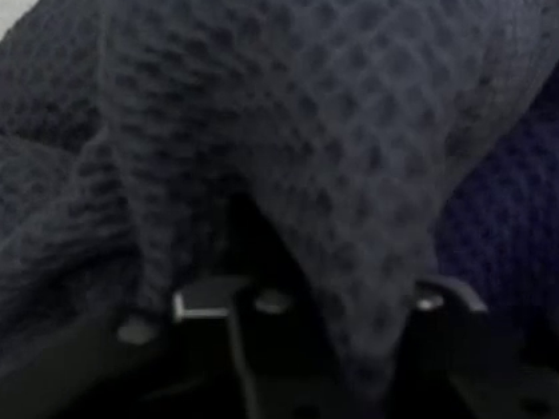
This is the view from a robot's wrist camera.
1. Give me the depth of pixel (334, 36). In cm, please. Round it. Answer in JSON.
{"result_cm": 13}
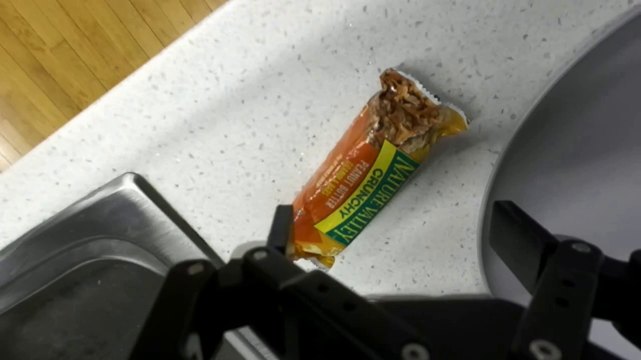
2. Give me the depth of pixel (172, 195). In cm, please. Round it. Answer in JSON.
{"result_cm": 24}
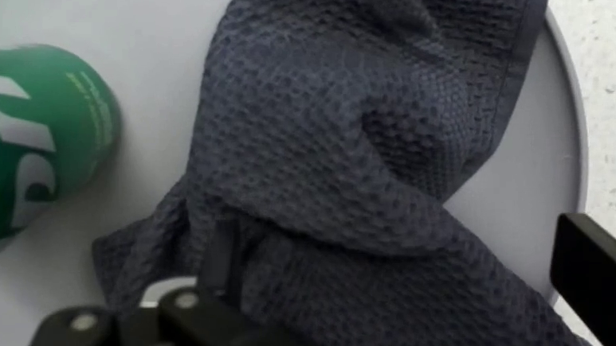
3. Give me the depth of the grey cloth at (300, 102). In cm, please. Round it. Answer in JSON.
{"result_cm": 18}
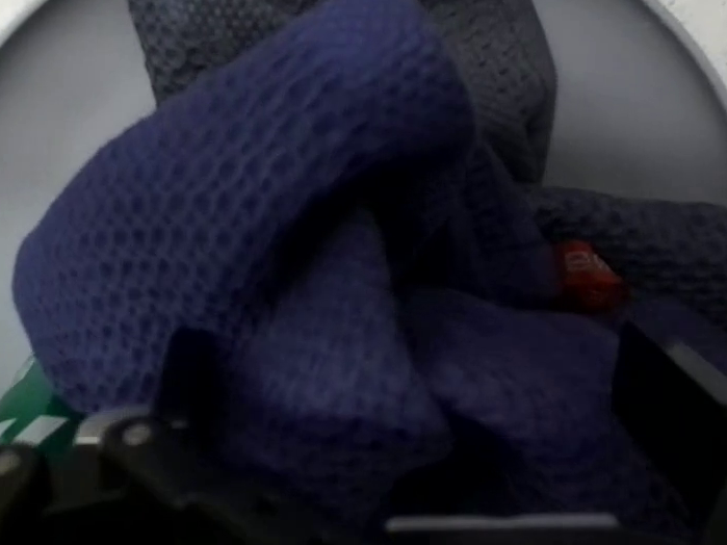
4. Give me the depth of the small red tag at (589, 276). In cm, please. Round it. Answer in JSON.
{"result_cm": 21}
